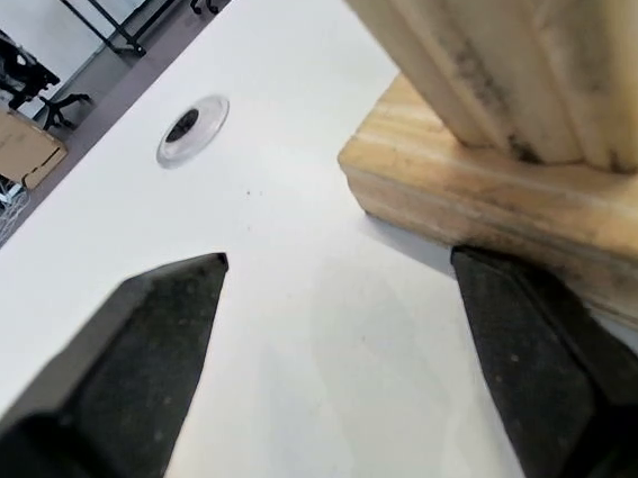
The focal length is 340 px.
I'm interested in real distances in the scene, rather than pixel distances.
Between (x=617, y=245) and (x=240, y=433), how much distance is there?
0.114 meters

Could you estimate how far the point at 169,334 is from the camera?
68 millimetres

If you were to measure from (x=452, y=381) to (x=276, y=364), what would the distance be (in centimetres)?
5.9

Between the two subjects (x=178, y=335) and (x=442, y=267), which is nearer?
(x=178, y=335)

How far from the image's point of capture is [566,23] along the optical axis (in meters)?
0.049

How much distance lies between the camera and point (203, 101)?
25.9 cm

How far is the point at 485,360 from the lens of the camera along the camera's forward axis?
0.243 feet

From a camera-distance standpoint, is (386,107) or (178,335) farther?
(386,107)

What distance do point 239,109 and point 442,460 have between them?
0.223 m

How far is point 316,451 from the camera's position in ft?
0.323

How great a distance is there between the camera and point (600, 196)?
2.57 inches

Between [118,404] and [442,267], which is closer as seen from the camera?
[118,404]

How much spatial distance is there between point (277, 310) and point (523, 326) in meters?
0.089

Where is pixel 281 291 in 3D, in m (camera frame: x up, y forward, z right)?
(-0.021, 0.136, -0.015)

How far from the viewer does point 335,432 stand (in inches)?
3.87

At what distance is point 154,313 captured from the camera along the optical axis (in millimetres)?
64

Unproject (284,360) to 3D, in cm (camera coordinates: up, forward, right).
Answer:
(-4.3, 11.9, -1.2)

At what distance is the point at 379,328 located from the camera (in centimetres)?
10.8

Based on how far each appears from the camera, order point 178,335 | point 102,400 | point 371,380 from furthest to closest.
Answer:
point 371,380 → point 178,335 → point 102,400

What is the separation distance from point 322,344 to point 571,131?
8.9 centimetres

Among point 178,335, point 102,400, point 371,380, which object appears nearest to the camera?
point 102,400

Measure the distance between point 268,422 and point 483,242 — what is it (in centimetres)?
8.6

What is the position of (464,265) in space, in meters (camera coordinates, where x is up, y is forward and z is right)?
(-0.007, 0.083, 0.035)
